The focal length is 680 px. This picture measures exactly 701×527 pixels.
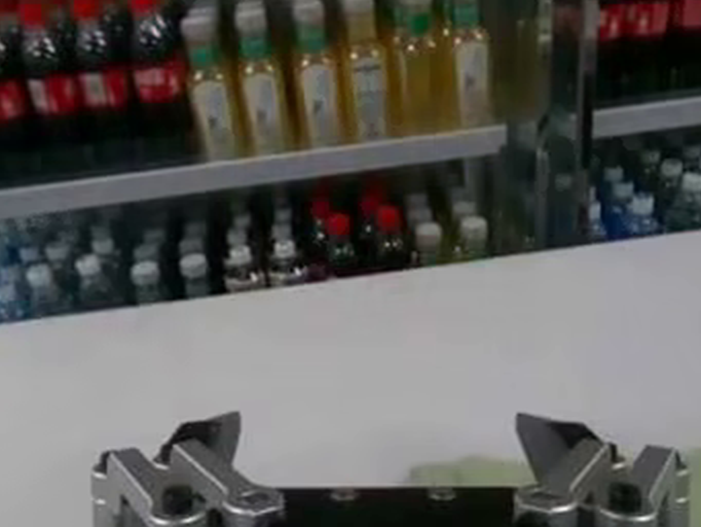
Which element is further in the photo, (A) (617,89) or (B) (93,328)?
(A) (617,89)

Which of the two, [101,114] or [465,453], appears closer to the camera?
[465,453]

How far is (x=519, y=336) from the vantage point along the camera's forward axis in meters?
0.392

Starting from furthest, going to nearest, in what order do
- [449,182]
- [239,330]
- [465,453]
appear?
[449,182]
[239,330]
[465,453]

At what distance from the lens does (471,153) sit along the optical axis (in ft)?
3.241

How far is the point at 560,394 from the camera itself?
13.56 inches

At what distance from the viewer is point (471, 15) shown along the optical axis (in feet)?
3.056

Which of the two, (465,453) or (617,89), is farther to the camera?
(617,89)

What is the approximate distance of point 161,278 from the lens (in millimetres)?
1061

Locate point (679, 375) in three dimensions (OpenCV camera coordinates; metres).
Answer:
(0.170, 0.058, 0.350)

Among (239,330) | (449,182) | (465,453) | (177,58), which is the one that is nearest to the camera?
(465,453)

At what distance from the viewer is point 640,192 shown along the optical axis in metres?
1.161

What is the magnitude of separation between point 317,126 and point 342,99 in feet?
0.171

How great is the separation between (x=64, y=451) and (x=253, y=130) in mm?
684

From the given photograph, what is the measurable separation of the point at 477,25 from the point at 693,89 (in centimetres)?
35.1

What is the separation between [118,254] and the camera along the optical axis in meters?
1.090

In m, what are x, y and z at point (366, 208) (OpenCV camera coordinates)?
(0.025, -0.086, 1.071)

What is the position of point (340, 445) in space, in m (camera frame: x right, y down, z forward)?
(-0.005, 0.087, 0.326)

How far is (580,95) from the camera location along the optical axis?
86.5cm

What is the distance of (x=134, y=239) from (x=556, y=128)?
69.7 cm

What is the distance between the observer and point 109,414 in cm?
36.2

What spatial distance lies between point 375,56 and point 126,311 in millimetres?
603

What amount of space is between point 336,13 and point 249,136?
21.4cm
